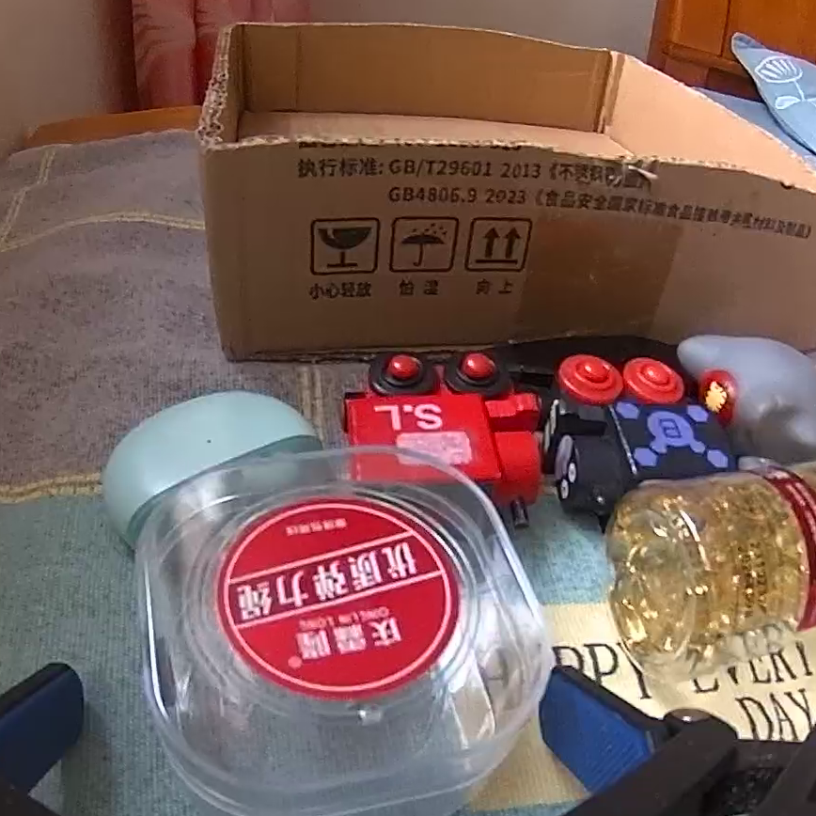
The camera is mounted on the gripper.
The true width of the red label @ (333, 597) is five centimetres.
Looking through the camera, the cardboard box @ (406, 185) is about nineteen centimetres away.
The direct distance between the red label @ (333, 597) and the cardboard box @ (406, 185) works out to twelve centimetres.
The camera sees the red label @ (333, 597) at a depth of thirteen centimetres.
